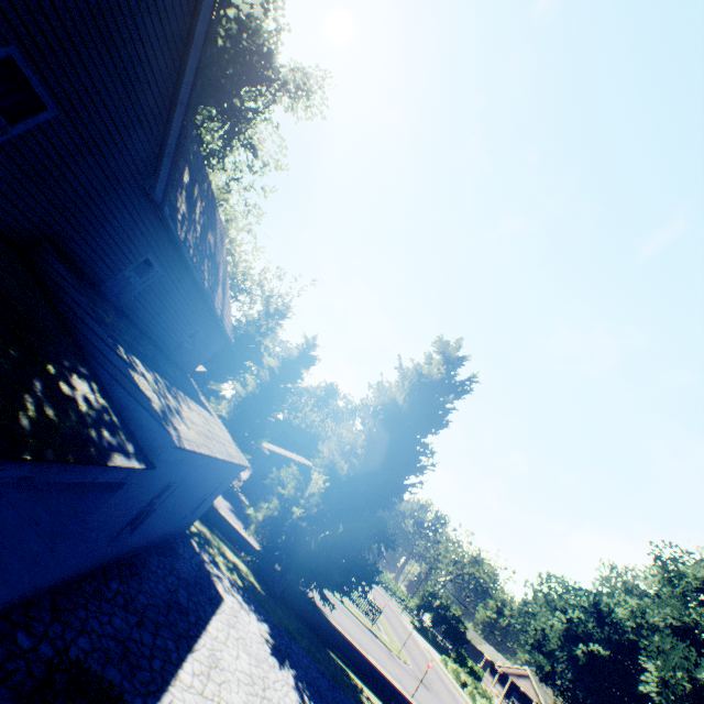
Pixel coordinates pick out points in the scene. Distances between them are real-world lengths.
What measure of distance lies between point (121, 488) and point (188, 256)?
686 centimetres

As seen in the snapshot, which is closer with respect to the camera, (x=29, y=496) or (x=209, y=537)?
(x=29, y=496)

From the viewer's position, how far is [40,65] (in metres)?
5.45

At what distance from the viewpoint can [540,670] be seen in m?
33.0

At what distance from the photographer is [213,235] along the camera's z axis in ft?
51.6

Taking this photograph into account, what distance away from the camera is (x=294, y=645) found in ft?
44.0

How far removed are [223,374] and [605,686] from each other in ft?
185

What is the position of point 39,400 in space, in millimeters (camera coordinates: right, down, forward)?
(-3581, 560, 4027)

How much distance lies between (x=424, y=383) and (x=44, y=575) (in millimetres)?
16241

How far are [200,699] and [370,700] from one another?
37.1 ft

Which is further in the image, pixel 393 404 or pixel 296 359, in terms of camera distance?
pixel 296 359

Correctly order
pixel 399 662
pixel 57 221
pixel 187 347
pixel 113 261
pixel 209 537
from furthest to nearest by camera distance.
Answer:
pixel 399 662 > pixel 209 537 > pixel 187 347 > pixel 113 261 > pixel 57 221

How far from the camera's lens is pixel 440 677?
3538cm

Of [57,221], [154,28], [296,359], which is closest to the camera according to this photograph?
[154,28]

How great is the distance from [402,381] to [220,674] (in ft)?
47.3

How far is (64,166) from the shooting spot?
6645mm

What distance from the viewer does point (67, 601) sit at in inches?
265

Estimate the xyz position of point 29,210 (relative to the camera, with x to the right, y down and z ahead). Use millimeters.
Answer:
(-6127, -2682, 6680)

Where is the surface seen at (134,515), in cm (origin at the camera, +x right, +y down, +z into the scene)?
(-462, 347, 748)

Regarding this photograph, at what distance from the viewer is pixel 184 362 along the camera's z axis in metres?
15.5

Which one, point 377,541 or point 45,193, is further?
point 377,541

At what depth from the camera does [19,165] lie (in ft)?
20.0

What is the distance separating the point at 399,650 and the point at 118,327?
32.6 metres
